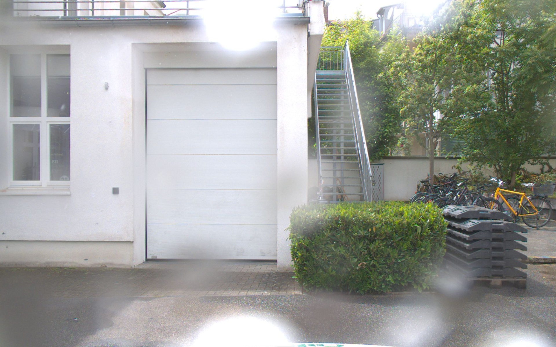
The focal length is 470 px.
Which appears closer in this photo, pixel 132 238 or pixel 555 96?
pixel 132 238

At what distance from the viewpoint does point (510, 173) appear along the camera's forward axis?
617 inches

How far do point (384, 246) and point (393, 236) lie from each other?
0.22 m

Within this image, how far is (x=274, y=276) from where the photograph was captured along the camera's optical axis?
8172mm

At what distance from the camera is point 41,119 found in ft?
27.2

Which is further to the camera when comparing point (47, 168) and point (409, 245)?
point (47, 168)

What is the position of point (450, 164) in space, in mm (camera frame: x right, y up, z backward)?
(6752, 214, -18759)

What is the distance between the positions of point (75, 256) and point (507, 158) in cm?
1299

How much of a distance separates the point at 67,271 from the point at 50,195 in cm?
124

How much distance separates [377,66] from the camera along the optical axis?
64.3 feet

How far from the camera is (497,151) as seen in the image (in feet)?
49.3

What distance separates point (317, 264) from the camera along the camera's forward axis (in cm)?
581

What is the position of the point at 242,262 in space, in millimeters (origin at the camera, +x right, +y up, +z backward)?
(-723, -1589, -8501)

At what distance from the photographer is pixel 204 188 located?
8561mm

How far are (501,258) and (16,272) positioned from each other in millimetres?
7407

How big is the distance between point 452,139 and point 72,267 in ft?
44.0

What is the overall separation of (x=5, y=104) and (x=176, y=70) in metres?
3.00

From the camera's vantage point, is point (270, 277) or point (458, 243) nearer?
point (458, 243)

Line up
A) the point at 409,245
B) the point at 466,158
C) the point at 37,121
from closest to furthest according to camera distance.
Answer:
the point at 409,245, the point at 37,121, the point at 466,158

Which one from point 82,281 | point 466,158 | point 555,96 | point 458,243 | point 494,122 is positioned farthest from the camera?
point 466,158

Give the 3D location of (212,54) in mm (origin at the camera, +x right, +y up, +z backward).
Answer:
(-1268, 1994, -8404)

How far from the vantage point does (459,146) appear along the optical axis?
54.2 feet

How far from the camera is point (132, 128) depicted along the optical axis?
784 centimetres
